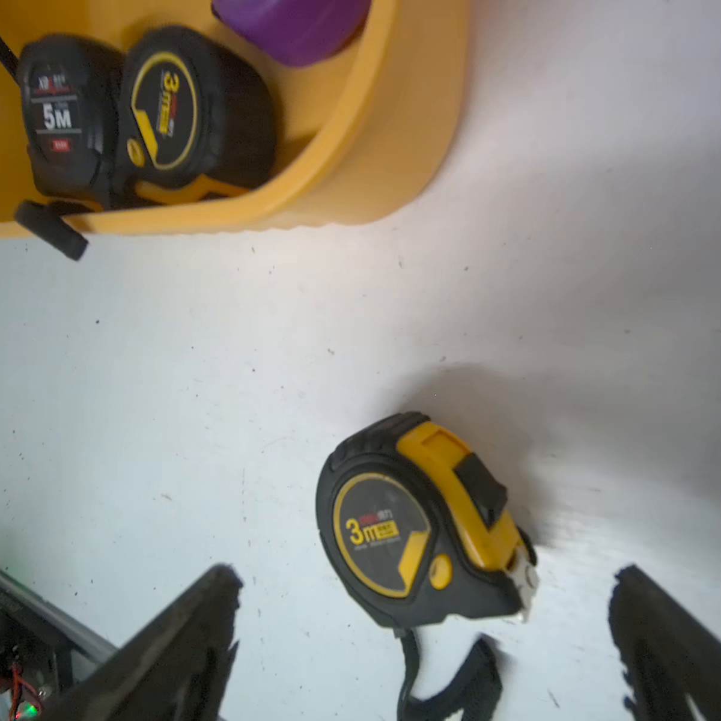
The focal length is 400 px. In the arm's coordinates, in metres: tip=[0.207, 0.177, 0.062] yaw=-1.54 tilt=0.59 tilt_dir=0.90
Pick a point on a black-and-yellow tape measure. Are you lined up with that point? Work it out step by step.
Black-and-yellow tape measure: at (430, 551)
Spot straight below the gripper: (454, 541)
Offset right in the picture ~ -0.008 m
Offset up in the picture ~ -0.005 m
Picture right, in the arm's axes = (cos(yaw), sin(yaw)) = (cos(-1.54), sin(-1.54)) = (0.031, -1.000)
Picture up, in the arm's axes = (-sin(yaw), cos(yaw)) = (1.000, 0.031)
Move = offset right * picture right + offset up * picture up = -0.008 * (0.031, -1.000) + (-0.005) * (1.000, 0.031) = (-0.005, 0.008) m
Target = tip + move = (0.207, 0.177) + (-0.005, 0.008) = (0.202, 0.185) m
Length of the move = sqrt((-0.005)**2 + 0.008**2) = 0.009 m
Lined up (within 0.02 m)? 0.009 < 0.02, so yes
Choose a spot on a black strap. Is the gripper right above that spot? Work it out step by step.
Black strap: at (470, 694)
Spot straight below the gripper: (454, 541)
Offset right in the picture ~ -0.005 m, after correcting for the viewing angle (in raw pixels, the point is right of the landing spot)
Offset up in the picture ~ -0.073 m
Picture right, in the arm's axes = (cos(yaw), sin(yaw)) = (cos(-1.54), sin(-1.54)) = (0.031, -1.000)
Picture up, in the arm's axes = (-sin(yaw), cos(yaw)) = (1.000, 0.031)
Move = offset right * picture right + offset up * picture up = -0.005 * (0.031, -1.000) + (-0.073) * (1.000, 0.031) = (-0.073, 0.003) m
Target = tip + move = (0.207, 0.177) + (-0.073, 0.003) = (0.134, 0.180) m
Length of the move = sqrt((-0.073)**2 + 0.003**2) = 0.073 m
Lined up (within 0.02 m)? 0.073 >= 0.02, so no
